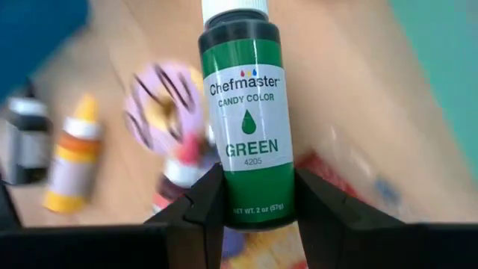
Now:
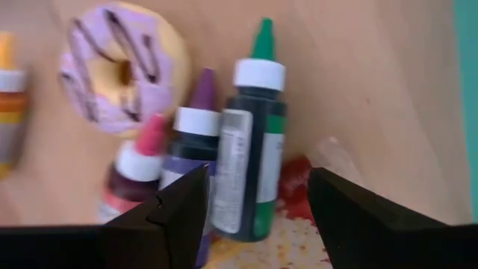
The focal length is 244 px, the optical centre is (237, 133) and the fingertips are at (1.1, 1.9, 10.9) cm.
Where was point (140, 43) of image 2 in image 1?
[179, 82]
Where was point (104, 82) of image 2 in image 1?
[155, 116]
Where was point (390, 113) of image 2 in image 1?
[377, 112]
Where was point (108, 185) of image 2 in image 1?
[159, 191]
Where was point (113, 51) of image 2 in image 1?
[161, 94]
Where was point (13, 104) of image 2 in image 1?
[89, 149]
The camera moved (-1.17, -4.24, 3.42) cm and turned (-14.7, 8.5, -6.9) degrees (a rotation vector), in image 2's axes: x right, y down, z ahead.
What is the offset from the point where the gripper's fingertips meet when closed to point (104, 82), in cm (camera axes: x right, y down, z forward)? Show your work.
In image 1: (155, 116)
Lens distortion: small
With the camera's turn undone = (155, 116) rotated by (14.7, -8.5, 6.9) degrees = (113, 33)
Shift in y = 33 - 82 = -49 px
Pixels from centre = 33 - 133 = -100 px
Depth = (focal length * move down - pixels from centre * move ahead) / shift = (244 * (-4.24) - (-100) * 3.42) / (-49) = (-1034.56 - (-342)) / (-49) = -692.56 / (-49) = 14.1 cm
Right of the camera = (x - centre x) * depth / focal length = (104 - 237) * 14.1 / 244 = -7.7 cm
Down from the camera = (y - centre y) * depth / focal length = (82 - 133) * 14.1 / 244 = -2.9 cm
Offset = (right, down, depth) - fingertips = (-7.7, -2.9, 14.1) - (1.1, 1.9, 10.9) = (-8.8, -4.8, 3.2) cm
Between the fingers? no
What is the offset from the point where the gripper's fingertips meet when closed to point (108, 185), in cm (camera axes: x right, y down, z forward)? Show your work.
In image 1: (159, 191)
Lens distortion: small
With the camera's turn undone = (159, 191) rotated by (14.7, -8.5, 6.9) degrees = (116, 117)
Shift in y = 117 - 185 = -68 px
Pixels from centre = 117 - 133 = -16 px
Depth = (focal length * move down - pixels from centre * move ahead) / shift = (244 * (-4.24) - (-16) * 3.42) / (-68) = (-1034.56 - (-54.72)) / (-68) = -979.84 / (-68) = 14.4 cm
Right of the camera = (x - centre x) * depth / focal length = (108 - 237) * 14.4 / 244 = -7.6 cm
Down from the camera = (y - centre y) * depth / focal length = (185 - 133) * 14.4 / 244 = 3.1 cm
Offset = (right, down, depth) - fingertips = (-7.6, 3.1, 14.4) - (1.1, 1.9, 10.9) = (-8.7, 1.2, 3.5) cm
Between the fingers? no
